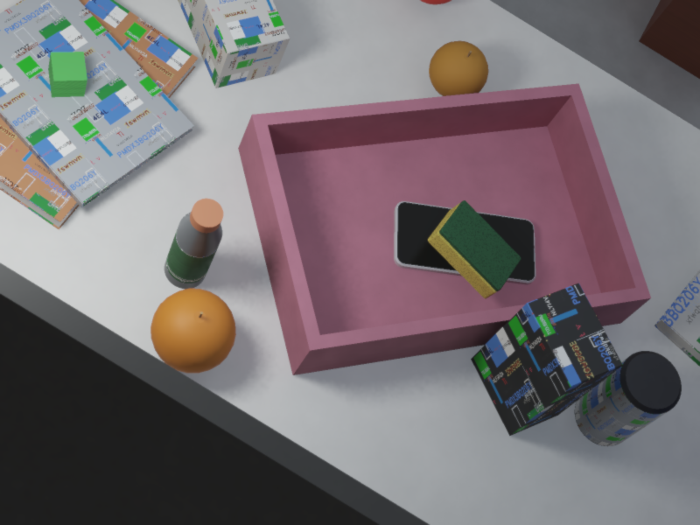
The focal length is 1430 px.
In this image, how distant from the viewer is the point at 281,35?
4.962 ft

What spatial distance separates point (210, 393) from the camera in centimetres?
103.4

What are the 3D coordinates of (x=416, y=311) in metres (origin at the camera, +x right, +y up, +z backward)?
(0.070, -0.052, -1.506)

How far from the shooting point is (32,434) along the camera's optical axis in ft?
4.138

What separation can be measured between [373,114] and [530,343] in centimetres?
30.5

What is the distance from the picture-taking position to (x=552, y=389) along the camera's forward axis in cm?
136.9

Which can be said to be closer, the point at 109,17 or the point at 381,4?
the point at 109,17

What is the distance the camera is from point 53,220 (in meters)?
1.436

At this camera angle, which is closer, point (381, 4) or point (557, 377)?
point (557, 377)

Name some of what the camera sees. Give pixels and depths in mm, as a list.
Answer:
- box (545, 359): 1362 mm
- can (628, 399): 1398 mm

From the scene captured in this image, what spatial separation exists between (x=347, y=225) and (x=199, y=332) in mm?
244

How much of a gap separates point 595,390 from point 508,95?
0.337 m

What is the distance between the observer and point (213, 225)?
52.55 inches

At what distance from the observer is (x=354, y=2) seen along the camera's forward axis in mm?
1647

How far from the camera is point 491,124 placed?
1.601 m

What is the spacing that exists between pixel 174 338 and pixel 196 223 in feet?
0.371

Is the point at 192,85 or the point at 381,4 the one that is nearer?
the point at 192,85

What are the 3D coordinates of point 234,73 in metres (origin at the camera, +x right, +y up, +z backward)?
(-0.125, 0.203, -1.538)
